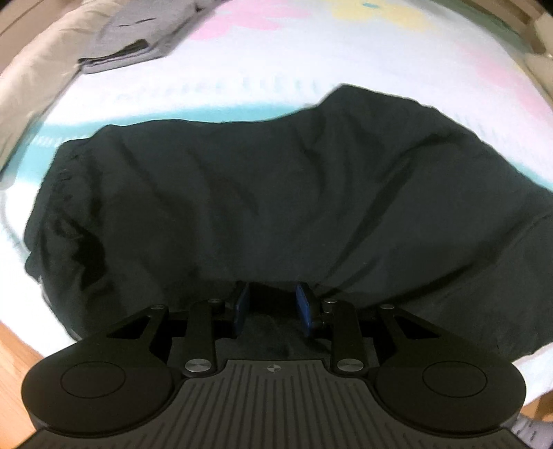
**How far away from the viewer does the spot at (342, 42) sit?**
about 29.8 cm

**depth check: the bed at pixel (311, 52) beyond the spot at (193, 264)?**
yes

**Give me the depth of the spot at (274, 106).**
about 24.8 cm

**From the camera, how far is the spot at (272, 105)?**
about 24.8 cm

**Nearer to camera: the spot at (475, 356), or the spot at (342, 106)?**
the spot at (475, 356)

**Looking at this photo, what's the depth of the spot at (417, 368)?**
about 5.7 cm

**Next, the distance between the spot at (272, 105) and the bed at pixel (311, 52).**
about 12.8 cm

